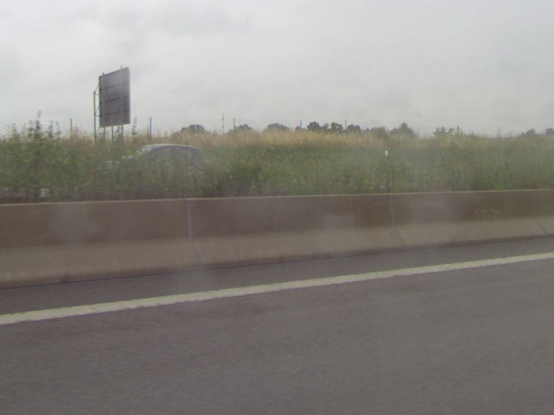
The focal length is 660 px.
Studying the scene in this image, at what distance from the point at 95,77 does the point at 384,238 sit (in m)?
24.1

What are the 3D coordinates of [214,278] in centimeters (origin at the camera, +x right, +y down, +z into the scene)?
(-73, 77, 755)

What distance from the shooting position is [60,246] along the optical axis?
6969 mm

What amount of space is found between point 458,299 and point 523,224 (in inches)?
230

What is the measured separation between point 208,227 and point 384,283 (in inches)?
85.3

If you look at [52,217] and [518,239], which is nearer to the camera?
[52,217]

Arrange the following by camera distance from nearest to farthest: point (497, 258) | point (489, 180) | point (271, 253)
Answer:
point (271, 253) → point (497, 258) → point (489, 180)

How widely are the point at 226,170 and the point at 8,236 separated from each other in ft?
11.2

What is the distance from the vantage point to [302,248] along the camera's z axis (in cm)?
891

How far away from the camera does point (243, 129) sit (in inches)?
1455

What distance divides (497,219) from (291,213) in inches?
173

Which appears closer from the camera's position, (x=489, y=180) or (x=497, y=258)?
(x=497, y=258)

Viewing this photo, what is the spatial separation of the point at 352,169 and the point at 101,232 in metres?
4.35

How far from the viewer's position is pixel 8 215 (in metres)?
6.66

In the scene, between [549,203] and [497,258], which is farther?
[549,203]

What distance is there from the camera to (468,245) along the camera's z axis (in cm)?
1053

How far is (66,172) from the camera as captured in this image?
8.01 meters

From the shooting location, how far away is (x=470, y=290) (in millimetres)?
7353

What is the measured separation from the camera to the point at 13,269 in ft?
21.4

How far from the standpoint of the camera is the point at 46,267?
22.2ft

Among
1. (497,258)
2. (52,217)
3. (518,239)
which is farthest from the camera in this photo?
(518,239)

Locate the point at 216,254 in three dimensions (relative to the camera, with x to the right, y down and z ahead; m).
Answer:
(-0.75, 0.55, 8.11)

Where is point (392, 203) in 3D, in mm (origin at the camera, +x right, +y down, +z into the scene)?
(1677, -71, 10223)
